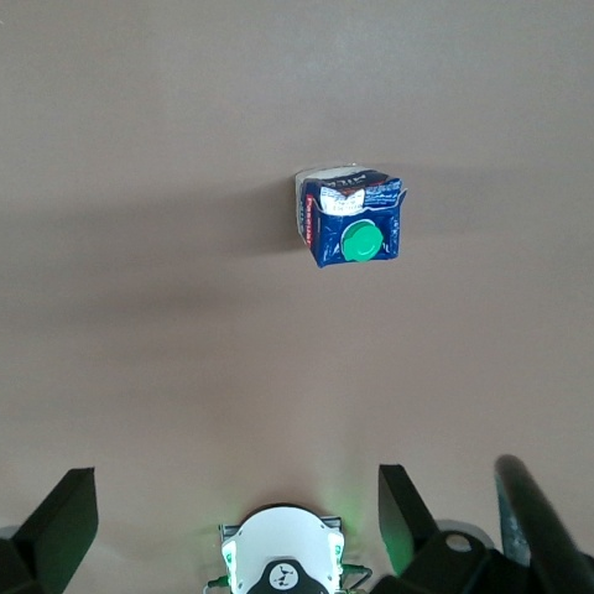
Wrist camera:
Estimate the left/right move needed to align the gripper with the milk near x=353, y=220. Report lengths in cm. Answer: Probably 7.8 centimetres right.
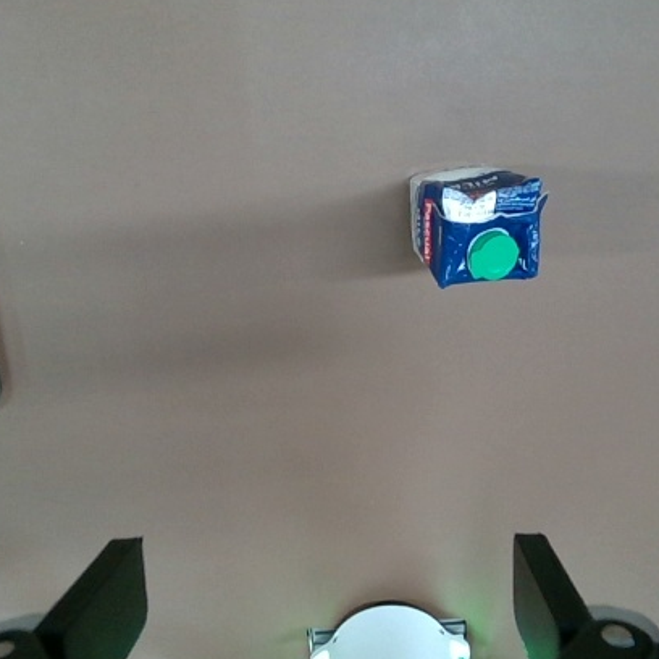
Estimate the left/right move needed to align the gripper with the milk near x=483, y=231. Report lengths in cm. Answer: Probably 8.4 centimetres right.
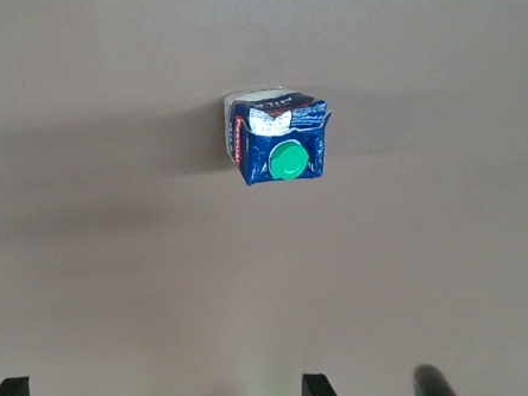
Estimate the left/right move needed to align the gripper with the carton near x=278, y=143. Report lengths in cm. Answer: Probably 8.0 centimetres right.
